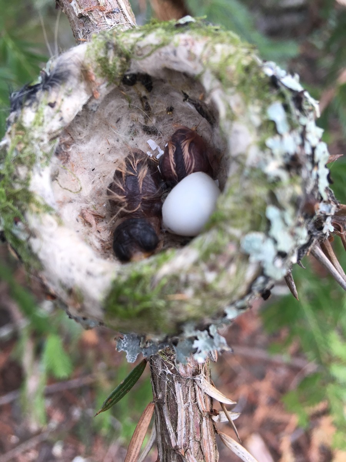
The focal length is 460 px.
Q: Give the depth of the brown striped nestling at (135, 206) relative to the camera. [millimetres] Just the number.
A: 90
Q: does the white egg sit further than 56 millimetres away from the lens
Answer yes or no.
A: Yes.
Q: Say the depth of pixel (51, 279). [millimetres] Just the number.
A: 68
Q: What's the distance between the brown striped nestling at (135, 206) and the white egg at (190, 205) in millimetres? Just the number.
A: 16
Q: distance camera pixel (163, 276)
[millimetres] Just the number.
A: 64
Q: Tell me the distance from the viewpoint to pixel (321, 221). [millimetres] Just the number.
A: 73
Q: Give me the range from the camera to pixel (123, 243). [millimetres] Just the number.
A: 79
